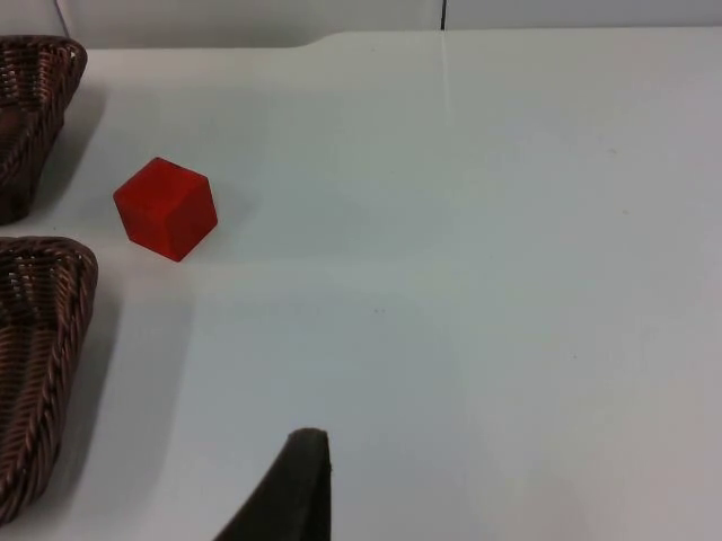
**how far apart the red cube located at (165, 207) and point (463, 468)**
Somewhere around 10.7 in.

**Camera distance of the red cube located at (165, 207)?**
Approximately 19.4 in.

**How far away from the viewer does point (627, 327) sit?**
I'd estimate 18.7 in.

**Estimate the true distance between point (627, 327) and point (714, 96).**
roughly 11.9 in

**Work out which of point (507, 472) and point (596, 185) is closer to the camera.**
Should be point (507, 472).

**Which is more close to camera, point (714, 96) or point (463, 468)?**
Going with point (463, 468).

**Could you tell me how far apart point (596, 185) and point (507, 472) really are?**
Roughly 10.8 in.

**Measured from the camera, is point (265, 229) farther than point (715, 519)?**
yes

